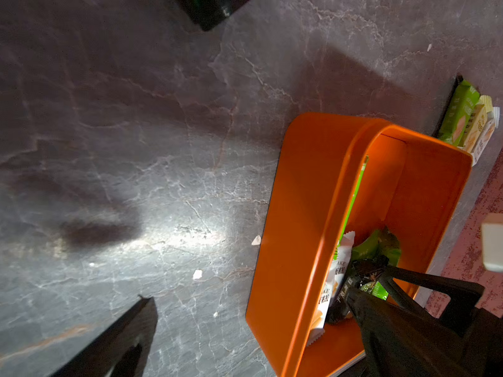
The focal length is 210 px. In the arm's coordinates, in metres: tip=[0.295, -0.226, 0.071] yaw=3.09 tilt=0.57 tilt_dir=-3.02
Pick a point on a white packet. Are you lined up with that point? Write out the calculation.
White packet: pixel (346, 254)
Going straight down, the gripper lands at: (210, 237)
Offset right in the image: about 0.131 m
Offset up in the image: about -0.056 m
Image right, in the arm's axes = (cos(yaw), sin(yaw)) = (cos(3.09), sin(3.09)) = (-0.999, 0.052)
Image up, in the arm's axes = (-sin(yaw), cos(yaw)) = (-0.052, -0.999)
Move = offset right * image right + offset up * image up = 0.131 * (-0.999, 0.052) + (-0.056) * (-0.052, -0.999) = (-0.128, 0.063) m
Goal = tip + move = (0.295, -0.226) + (-0.128, 0.063) = (0.167, -0.163) m
Distance to move = sqrt((-0.128)^2 + 0.063^2) = 0.143 m
Lined up (within 0.02 m)? 0.143 >= 0.02, so no
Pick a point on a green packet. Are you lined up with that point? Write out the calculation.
Green packet: pixel (466, 96)
Going straight down, the gripper lands at: (210, 237)
Offset right in the image: about 0.320 m
Offset up in the image: about 0.084 m
Image right, in the arm's axes = (cos(yaw), sin(yaw)) = (cos(3.09), sin(3.09)) = (-0.999, 0.052)
Image up, in the arm's axes = (-sin(yaw), cos(yaw)) = (-0.052, -0.999)
Move = offset right * image right + offset up * image up = 0.320 * (-0.999, 0.052) + 0.084 * (-0.052, -0.999) = (-0.324, -0.067) m
Goal = tip + move = (0.295, -0.226) + (-0.324, -0.067) = (-0.029, -0.293) m
Distance to move = sqrt((-0.324)^2 + (-0.067)^2) = 0.331 m
Lined up (within 0.02 m)? 0.331 >= 0.02, so no
